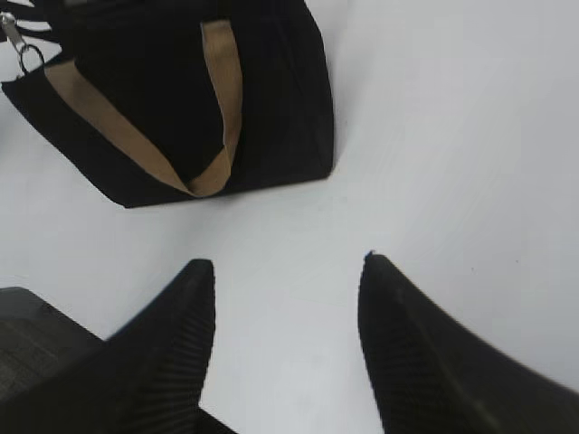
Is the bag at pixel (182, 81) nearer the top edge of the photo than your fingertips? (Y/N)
Y
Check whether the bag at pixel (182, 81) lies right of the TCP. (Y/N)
N
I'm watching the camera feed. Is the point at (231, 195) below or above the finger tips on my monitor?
above
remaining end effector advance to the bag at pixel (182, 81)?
approx. 27.2 centimetres
